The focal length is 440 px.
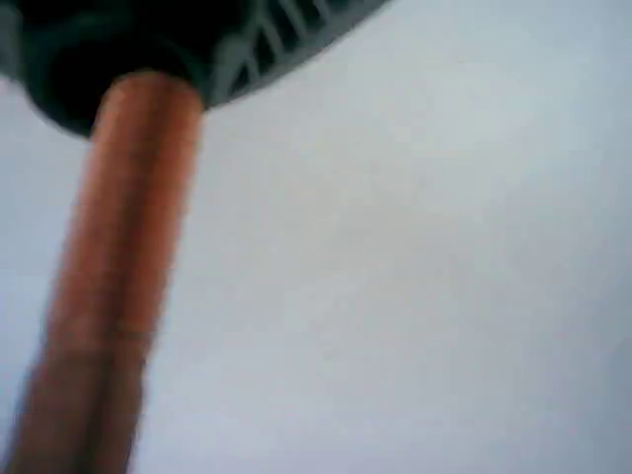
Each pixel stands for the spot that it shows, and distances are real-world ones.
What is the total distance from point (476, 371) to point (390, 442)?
0.049 m

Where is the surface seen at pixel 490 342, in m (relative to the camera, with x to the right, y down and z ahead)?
(0.074, 0.048, 0.203)

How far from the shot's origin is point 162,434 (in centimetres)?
18.6

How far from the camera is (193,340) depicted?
0.212 meters

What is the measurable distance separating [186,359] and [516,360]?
14.9 cm

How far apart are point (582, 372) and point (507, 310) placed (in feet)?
0.128

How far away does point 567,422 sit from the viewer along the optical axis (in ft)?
0.586

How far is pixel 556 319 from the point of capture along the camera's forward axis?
0.679ft

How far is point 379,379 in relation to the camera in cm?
19.6

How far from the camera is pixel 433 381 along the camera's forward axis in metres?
0.193

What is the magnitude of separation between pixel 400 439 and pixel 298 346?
0.060 metres

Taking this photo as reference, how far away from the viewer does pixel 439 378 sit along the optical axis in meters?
0.194

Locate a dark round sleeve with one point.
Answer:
(60, 68)

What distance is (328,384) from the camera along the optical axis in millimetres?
196

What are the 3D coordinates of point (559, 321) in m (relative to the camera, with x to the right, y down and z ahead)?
(0.107, 0.039, 0.207)
